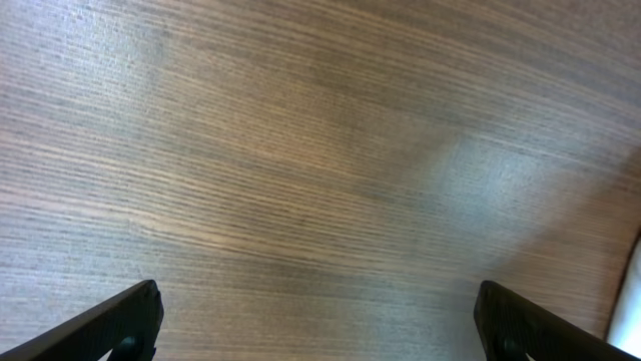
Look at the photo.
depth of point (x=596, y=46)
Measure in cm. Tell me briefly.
The camera is separated from point (x=596, y=46) by 19.3 centimeters.
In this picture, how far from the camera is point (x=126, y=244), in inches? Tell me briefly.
The distance from the camera to point (x=126, y=244) is 6.6 inches.
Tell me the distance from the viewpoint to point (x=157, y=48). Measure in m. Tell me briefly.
From where the picture was taken, point (x=157, y=48) is about 0.147 meters away.
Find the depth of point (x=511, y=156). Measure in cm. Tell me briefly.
Point (x=511, y=156) sits 20.2 centimeters from the camera.
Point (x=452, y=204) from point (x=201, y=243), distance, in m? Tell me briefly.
A straight line from point (x=452, y=204) to point (x=201, y=243) would be 0.150 meters long.
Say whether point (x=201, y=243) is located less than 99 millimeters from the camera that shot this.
no
